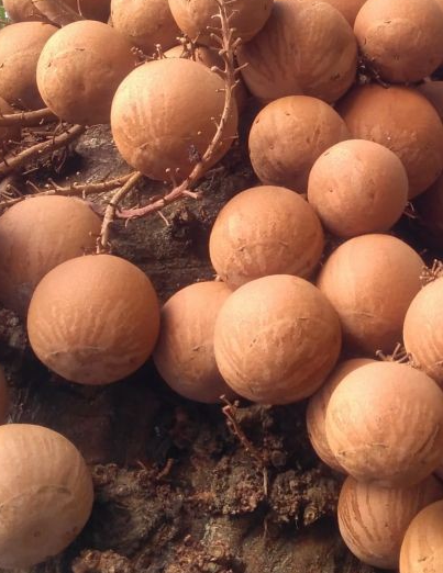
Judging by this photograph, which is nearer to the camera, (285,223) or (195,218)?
(285,223)

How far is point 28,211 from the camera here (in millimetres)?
1632

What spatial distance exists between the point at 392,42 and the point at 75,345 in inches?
30.4

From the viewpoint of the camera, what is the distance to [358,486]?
1.52 m

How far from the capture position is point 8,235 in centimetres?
162

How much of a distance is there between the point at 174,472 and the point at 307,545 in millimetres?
249

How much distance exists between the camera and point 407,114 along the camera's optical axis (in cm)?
173

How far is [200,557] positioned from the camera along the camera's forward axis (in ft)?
4.92

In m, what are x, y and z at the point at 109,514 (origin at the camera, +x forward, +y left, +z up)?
(1.58, 0.17, -0.34)

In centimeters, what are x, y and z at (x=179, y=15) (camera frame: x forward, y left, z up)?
(166, 7, 46)

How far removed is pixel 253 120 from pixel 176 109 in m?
0.29

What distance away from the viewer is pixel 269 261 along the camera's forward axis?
1565 millimetres

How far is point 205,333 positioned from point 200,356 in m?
0.04

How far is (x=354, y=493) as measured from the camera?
1.52 metres

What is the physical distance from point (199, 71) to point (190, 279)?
1.29 ft

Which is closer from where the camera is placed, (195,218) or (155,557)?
(155,557)

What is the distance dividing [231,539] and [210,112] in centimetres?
68

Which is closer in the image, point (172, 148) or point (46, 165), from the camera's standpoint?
point (172, 148)

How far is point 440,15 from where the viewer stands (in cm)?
176

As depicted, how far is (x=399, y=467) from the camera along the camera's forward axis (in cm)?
136

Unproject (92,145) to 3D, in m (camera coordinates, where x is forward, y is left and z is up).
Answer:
(2.03, 0.26, 0.29)
